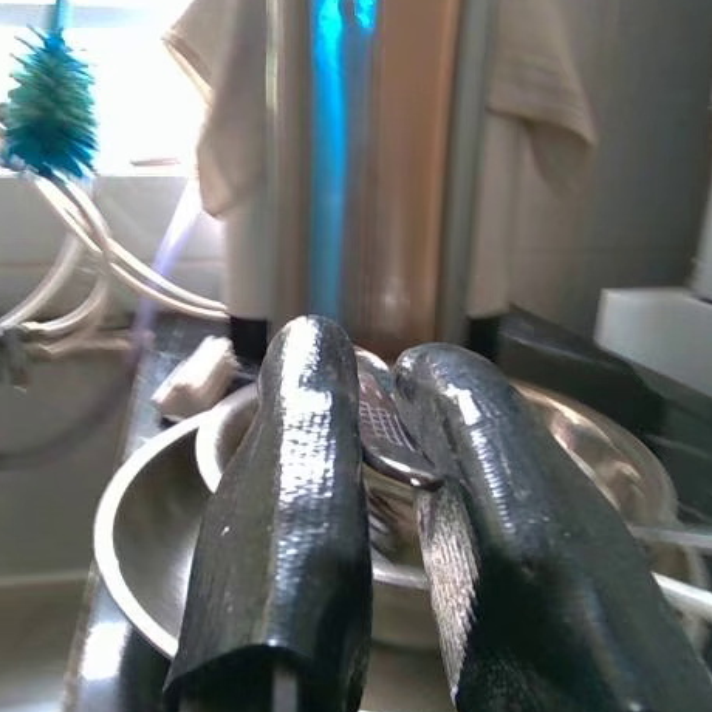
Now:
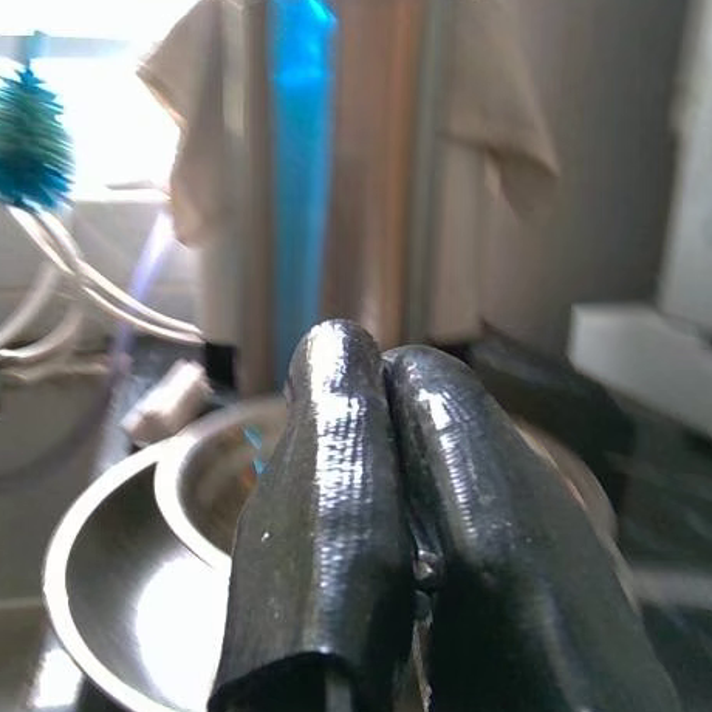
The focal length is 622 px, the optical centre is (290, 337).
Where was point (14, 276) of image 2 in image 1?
[37, 251]
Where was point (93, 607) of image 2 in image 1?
[143, 575]
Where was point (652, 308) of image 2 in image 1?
[685, 289]
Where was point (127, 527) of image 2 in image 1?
[171, 496]
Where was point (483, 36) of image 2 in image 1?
[522, 3]
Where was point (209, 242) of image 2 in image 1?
[239, 215]
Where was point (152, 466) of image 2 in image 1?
[189, 437]
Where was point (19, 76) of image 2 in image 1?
[44, 43]
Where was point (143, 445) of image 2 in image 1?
[175, 419]
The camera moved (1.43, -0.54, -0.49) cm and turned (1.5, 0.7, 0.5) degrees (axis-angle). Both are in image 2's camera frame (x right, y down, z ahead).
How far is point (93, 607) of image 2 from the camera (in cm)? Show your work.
In image 1: (143, 575)
Lens distortion: small
Corrected for the turn = (143, 575) rotated by (-1.5, -0.7, -0.5) degrees = (136, 596)
Disparity in x = 136 − 93 = 43 px
Pixels from centre = 136 − 290 = -154 px
Depth = (focal length × move right − pixels from centre × move ahead) ÷ disparity = (622 × 1.43 − (-154) × (-0.49)) ÷ 43 = (889.46 − 75.46) ÷ 43 = 814 ÷ 43 = 18.9 cm
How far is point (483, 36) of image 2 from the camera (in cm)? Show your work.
In image 1: (522, 3)
Lens distortion: small
Corrected for the turn = (522, 3) rotated by (-1.5, -0.7, -0.5) degrees = (508, 23)
Disparity in x = 508 − 483 = 25 px
Pixels from centre = 508 − 290 = 218 px
Depth = (focal length × move right − pixels from centre × move ahead) ÷ disparity = (622 × 1.43 − 218 × (-0.49)) ÷ 25 = (889.46 − (-106.82)) ÷ 25 = 996.28 ÷ 25 = 39.9 cm
